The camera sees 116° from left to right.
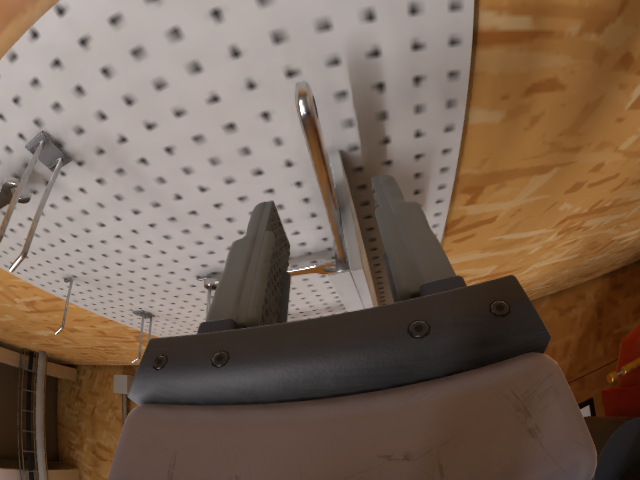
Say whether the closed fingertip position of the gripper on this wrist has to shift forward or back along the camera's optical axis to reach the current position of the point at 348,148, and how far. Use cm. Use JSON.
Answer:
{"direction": "forward", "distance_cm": 7.7}

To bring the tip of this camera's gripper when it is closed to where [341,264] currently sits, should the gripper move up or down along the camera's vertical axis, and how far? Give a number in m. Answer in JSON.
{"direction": "down", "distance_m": 0.032}

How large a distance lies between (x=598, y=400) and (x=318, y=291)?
1177 mm

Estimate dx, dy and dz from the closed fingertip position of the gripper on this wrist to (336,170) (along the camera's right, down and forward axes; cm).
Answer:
(0.8, -3.6, 6.7)

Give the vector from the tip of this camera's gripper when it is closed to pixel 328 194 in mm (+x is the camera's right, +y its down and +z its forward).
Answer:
(1, -12, 21)

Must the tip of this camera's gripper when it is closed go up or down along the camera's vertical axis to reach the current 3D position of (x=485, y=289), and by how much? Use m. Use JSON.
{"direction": "down", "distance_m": 0.024}

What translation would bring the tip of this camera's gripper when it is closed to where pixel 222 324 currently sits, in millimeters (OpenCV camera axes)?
(-32, 37, -67)

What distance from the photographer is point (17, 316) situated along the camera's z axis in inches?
22.57

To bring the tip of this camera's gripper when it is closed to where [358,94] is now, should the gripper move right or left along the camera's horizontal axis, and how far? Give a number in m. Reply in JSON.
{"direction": "right", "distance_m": 0.021}

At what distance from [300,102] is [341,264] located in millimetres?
141

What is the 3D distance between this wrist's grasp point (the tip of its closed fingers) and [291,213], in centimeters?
14.7

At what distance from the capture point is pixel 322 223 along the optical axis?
1.045ft

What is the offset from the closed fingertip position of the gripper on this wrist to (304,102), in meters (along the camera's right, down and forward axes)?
(-0.010, -0.044, -0.029)

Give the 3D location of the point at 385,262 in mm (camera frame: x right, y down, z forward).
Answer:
(27, 9, 128)

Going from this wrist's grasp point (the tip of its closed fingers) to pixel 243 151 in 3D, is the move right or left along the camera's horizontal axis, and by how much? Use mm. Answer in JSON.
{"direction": "left", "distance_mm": 59}

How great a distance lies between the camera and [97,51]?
0.13 metres

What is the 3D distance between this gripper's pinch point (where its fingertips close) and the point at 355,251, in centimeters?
4.4

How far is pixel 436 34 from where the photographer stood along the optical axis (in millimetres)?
149

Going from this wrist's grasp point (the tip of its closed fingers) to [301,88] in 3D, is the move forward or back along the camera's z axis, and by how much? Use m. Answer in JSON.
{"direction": "back", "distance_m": 0.029}
